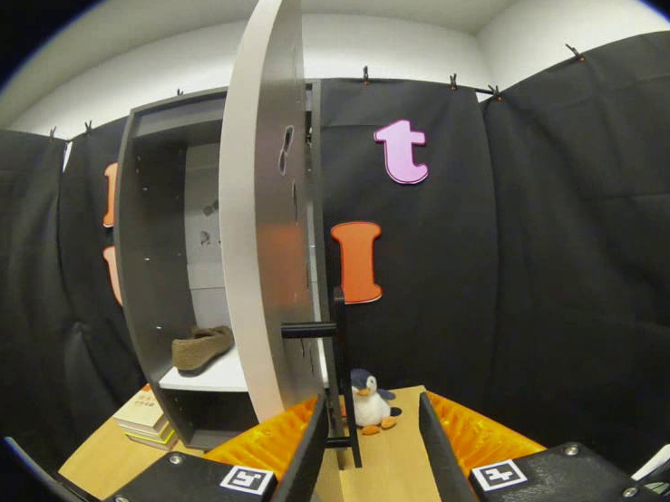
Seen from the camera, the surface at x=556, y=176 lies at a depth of 673 mm.
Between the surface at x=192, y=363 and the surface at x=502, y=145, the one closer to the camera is the surface at x=192, y=363.
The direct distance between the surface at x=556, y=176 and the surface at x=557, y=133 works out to 156 mm.
